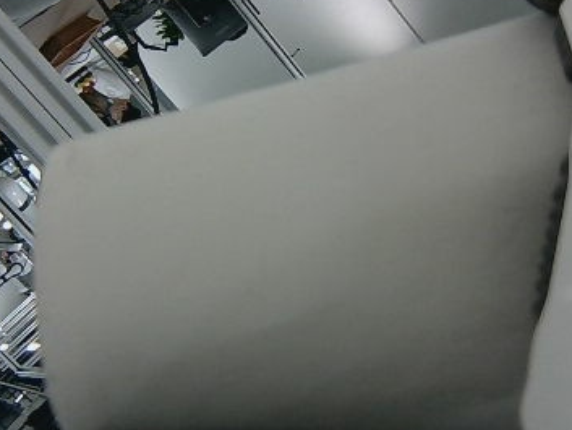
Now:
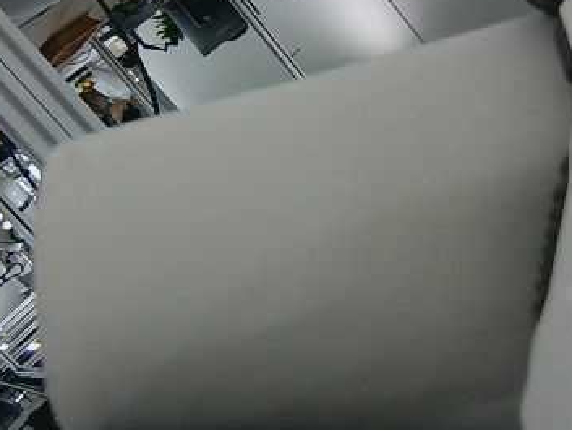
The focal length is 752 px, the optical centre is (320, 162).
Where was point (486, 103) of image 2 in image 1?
moved
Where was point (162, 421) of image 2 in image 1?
moved
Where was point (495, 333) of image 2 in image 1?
moved
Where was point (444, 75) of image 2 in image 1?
moved
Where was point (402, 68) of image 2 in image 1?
moved
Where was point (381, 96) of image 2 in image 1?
moved
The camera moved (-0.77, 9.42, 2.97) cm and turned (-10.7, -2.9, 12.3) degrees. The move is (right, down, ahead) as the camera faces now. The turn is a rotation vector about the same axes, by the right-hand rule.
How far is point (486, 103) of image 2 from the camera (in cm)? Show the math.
In image 1: it moved, so can't triangulate
Estimated depth ≈ 10.2 cm
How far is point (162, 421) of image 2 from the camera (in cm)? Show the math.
In image 1: it moved, so can't triangulate
Estimated depth ≈ 11.2 cm
